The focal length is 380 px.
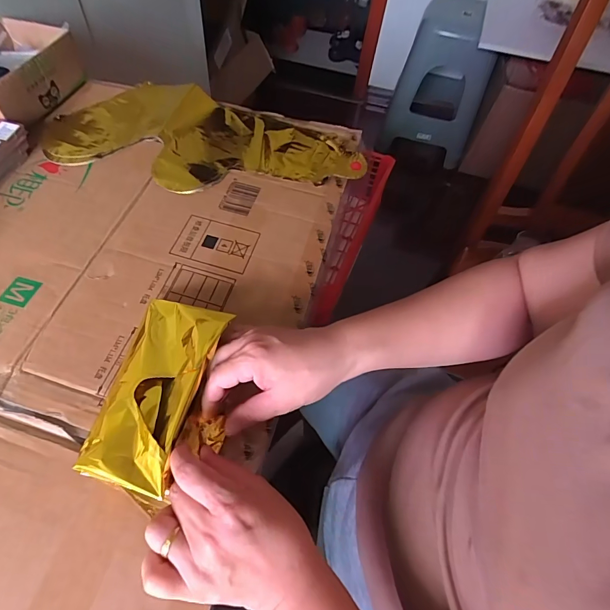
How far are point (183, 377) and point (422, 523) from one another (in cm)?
22.4

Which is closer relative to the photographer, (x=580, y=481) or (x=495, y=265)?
(x=580, y=481)

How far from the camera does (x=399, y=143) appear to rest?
6.517 feet

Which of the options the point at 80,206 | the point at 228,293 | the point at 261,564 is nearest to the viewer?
the point at 261,564

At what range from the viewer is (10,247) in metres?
0.409

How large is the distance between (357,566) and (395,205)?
187.1cm

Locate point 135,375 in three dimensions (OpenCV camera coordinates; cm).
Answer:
(-14.8, 6.1, 31.7)

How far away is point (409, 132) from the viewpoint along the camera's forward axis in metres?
1.957

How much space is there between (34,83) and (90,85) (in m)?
0.099

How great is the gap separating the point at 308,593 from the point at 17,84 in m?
0.680

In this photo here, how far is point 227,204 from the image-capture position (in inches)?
18.96

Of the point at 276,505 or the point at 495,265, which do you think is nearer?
the point at 276,505

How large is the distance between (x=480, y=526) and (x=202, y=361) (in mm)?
217

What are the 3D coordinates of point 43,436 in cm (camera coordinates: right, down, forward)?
(-22.9, 11.4, 31.1)

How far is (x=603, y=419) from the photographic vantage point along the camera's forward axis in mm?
197

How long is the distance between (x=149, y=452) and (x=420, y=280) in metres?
1.662

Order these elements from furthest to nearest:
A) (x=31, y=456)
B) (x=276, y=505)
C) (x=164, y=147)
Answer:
(x=164, y=147) > (x=31, y=456) > (x=276, y=505)

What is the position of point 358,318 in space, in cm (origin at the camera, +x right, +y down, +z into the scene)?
(4.6, 1.2, 34.5)

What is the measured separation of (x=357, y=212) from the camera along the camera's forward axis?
1079 millimetres

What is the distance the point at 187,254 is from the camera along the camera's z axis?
16.92 inches

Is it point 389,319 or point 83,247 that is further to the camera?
point 83,247

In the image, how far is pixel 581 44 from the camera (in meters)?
0.731

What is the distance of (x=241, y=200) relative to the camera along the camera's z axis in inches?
19.29
